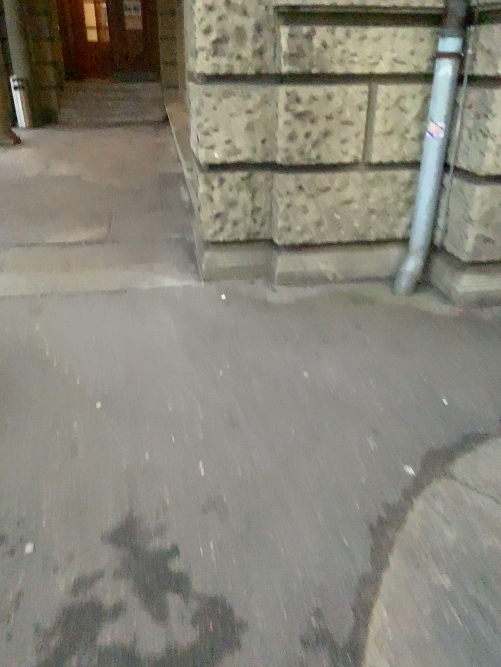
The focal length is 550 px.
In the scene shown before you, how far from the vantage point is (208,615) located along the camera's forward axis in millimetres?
1559

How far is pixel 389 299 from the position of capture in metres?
3.57

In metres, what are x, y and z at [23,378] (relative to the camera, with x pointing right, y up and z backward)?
(-1.10, -0.25, -2.69)

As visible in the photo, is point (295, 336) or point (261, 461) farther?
point (295, 336)

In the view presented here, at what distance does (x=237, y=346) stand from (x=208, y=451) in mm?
863

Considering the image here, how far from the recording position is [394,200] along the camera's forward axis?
11.9 feet

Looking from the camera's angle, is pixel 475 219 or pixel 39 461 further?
pixel 475 219

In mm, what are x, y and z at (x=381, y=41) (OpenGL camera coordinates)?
(762, 1651, -3207)

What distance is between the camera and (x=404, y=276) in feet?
12.0

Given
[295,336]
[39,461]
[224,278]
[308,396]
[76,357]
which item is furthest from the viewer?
[224,278]

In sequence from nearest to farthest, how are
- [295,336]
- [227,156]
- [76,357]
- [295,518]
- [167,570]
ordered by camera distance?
1. [167,570]
2. [295,518]
3. [76,357]
4. [295,336]
5. [227,156]

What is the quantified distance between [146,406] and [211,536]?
827 millimetres

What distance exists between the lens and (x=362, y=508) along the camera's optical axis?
76.1 inches

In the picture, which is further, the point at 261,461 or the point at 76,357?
the point at 76,357

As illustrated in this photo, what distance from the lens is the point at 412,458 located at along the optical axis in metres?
2.17

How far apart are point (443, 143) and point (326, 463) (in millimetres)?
2189

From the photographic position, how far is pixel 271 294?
3590 mm

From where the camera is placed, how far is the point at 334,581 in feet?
5.44

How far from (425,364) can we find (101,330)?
1775 millimetres

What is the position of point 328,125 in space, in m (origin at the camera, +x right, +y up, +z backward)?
(0.49, 1.24, -3.40)

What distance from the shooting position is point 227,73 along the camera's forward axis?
333 centimetres

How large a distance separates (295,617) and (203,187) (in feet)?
8.83

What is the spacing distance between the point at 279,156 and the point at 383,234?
0.88 meters
